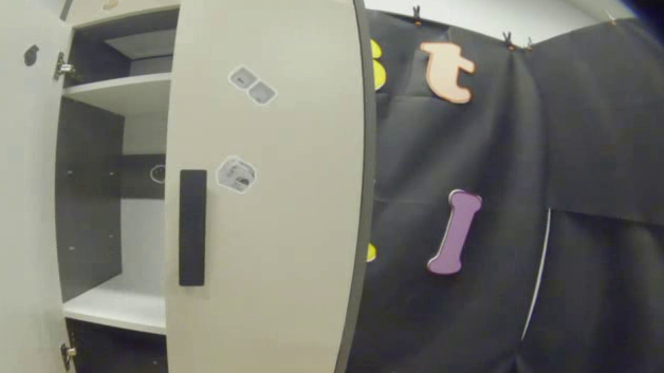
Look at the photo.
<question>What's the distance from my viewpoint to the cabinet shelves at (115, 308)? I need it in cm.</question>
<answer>approximately 46.8 centimetres</answer>
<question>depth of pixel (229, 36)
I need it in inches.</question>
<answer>approximately 16.9 inches</answer>
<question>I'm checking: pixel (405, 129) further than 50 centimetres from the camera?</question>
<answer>yep</answer>
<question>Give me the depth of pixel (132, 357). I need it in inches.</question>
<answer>approximately 23.0 inches</answer>
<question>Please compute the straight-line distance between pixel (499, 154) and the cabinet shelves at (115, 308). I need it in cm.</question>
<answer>approximately 120.4 centimetres</answer>
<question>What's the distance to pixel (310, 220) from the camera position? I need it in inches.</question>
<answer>approximately 17.2 inches</answer>
